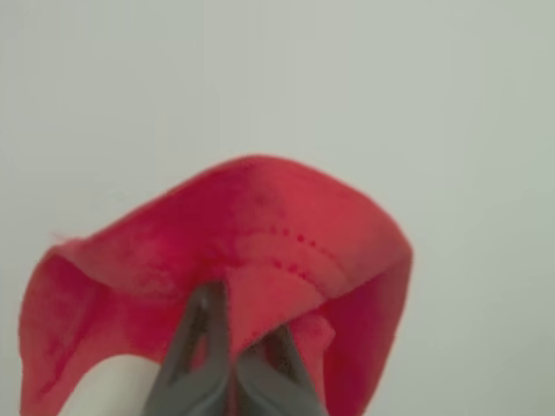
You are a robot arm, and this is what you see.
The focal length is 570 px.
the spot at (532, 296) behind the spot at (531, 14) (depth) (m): 0.092
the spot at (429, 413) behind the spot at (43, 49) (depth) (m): 0.213
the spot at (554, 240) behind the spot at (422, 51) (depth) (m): 0.101
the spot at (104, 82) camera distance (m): 0.426
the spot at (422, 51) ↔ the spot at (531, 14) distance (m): 0.110
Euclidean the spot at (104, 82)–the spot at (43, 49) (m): 0.049
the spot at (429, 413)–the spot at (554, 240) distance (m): 0.223
